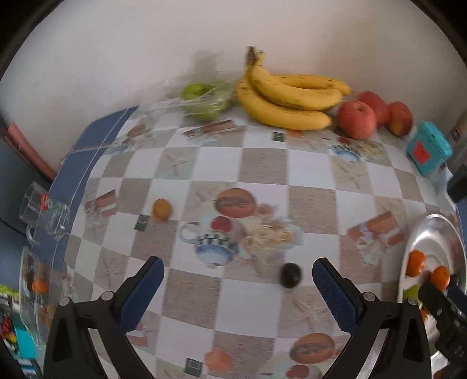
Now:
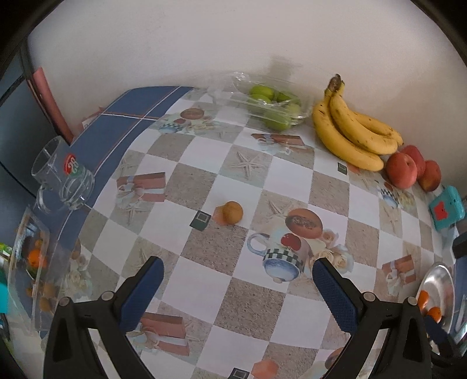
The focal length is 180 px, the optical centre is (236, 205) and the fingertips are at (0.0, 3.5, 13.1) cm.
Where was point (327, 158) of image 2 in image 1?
[260, 131]
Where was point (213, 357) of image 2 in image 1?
[167, 347]
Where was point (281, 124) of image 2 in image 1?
[207, 114]
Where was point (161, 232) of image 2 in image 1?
[116, 239]
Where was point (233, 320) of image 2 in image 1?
[176, 309]
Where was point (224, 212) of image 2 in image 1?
[154, 210]
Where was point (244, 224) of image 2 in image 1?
[175, 217]
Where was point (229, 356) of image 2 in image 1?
[180, 346]
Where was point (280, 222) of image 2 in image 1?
[209, 207]
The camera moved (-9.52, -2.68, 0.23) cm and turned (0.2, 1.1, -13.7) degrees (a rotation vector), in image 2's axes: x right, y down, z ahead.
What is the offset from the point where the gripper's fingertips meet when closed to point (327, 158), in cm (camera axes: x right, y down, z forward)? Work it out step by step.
Same point in image 1: (260, 131)
Lens distortion: too large to triangulate
Estimated depth ≈ 27.5 cm
Right of the camera ≈ 15.8 cm
Down from the camera ≈ -8.2 cm
Offset = (right, down, depth) - fingertips = (15.8, -8.2, 27.5) - (0.0, 3.5, 13.1) = (15.8, -11.7, 14.4) cm
Would the fingertips close on that exact spot? no
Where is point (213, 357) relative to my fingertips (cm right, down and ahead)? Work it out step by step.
Same point in image 1: (167, 347)
Lens distortion: too large to triangulate
Estimated depth ≈ 14.6 cm
Right of the camera ≈ -2.6 cm
Down from the camera ≈ 17.2 cm
Offset = (right, down, depth) - fingertips = (-2.6, 17.2, 14.6) - (0.0, 3.5, 13.1) = (-2.6, 13.7, 1.5) cm
Would the fingertips close on that exact spot? no
